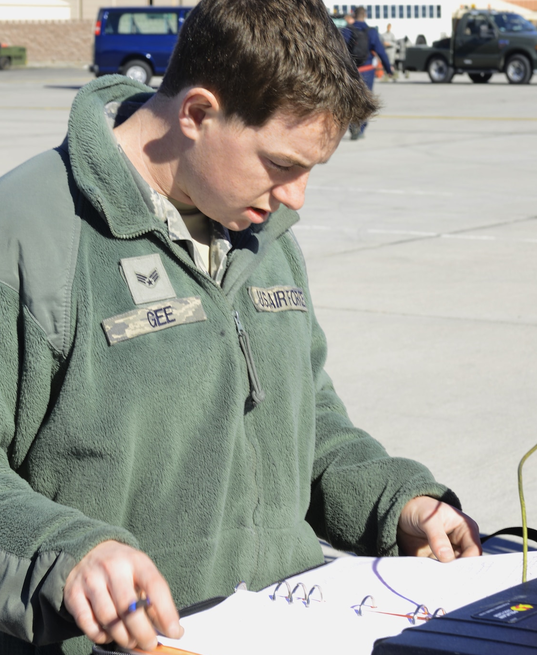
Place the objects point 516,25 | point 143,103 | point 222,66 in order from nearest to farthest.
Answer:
1. point 222,66
2. point 143,103
3. point 516,25

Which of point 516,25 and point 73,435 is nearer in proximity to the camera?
point 73,435

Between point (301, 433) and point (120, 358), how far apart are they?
0.39 meters

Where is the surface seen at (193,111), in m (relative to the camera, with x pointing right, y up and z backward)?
(-0.10, 0.28, -1.61)

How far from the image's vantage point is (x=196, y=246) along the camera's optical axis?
68.5 inches

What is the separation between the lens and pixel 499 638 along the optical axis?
1.14 m

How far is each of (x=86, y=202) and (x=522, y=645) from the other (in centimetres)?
85

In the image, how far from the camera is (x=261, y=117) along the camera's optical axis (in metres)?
1.58

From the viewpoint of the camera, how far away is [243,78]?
1.55 m

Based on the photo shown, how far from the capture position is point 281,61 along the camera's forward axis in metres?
1.54

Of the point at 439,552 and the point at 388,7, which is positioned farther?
the point at 388,7

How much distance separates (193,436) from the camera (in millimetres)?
1663

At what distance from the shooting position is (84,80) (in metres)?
37.0

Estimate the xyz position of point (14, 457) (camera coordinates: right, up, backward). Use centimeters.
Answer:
(-35, -18, -164)

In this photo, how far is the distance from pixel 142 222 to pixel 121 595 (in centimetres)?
55

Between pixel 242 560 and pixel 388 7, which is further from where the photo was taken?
pixel 388 7

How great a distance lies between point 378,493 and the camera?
76.3 inches

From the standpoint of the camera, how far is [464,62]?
32.3m

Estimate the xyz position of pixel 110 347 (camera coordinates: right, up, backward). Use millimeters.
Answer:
(-208, -27, -1597)

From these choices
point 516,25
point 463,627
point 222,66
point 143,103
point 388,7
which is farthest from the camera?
point 388,7

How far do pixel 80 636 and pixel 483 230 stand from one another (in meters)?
8.91

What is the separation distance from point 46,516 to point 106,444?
0.22 m

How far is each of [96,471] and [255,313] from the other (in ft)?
1.13
